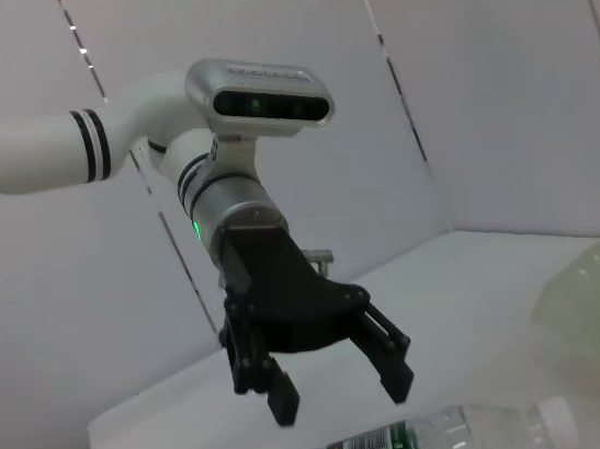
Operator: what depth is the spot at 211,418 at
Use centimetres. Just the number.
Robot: 71.3
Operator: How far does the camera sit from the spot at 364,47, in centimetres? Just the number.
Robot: 99.6
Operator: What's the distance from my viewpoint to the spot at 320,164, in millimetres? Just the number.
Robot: 988
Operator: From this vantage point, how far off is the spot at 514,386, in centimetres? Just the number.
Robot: 51.9
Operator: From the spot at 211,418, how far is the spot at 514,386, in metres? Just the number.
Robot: 0.338
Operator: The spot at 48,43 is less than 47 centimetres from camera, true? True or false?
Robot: false
